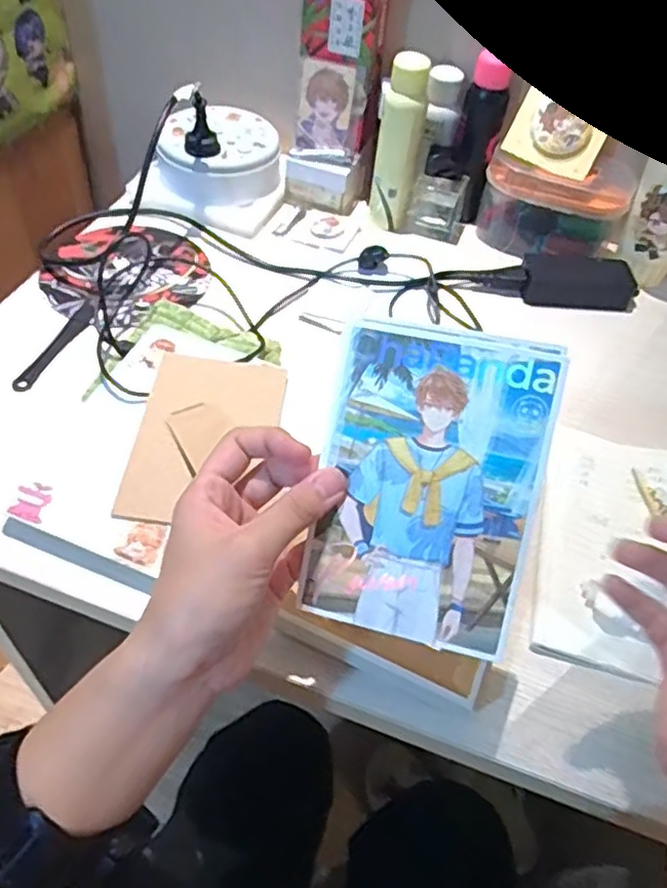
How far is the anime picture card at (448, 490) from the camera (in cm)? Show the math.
Edge pixels: (464, 333), (393, 637)
Physical size ~ 14.5 cm
Apparent size = sqrt((464 - 393)**2 + (637 - 333)**2) = 312 px
Focal length ~ 670 px
Depth = focal length * physical size / apparent size = 670 * 14.5 / 312 = 31.1 cm
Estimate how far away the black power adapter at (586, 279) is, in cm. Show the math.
Edge pixels: (524, 282), (638, 289)
Physical size ~ 11.7 cm
Apparent size = sqrt((638 - 524)**2 + (289 - 282)**2) = 114 px
Depth = focal length * physical size / apparent size = 670 * 11.7 / 114 = 68.8 cm
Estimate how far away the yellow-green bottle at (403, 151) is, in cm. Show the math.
Edge pixels: (411, 50), (389, 229)
Physical size ~ 18.7 cm
Apparent size = sqrt((411 - 389)**2 + (229 - 50)**2) = 180 px
Depth = focal length * physical size / apparent size = 670 * 18.7 / 180 = 69.6 cm
